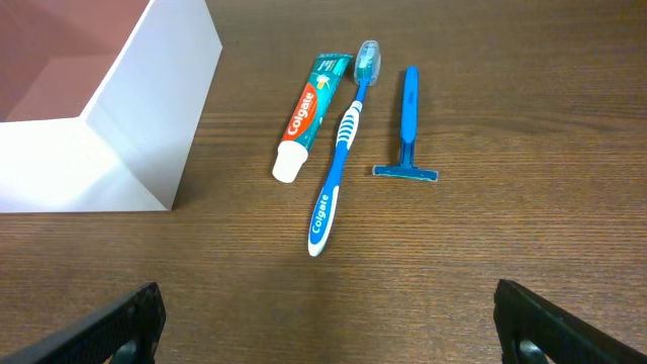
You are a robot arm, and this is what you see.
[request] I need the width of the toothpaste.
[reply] 2.2 cm.
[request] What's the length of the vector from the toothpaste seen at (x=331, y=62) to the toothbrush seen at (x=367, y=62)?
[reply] 3.6 cm.
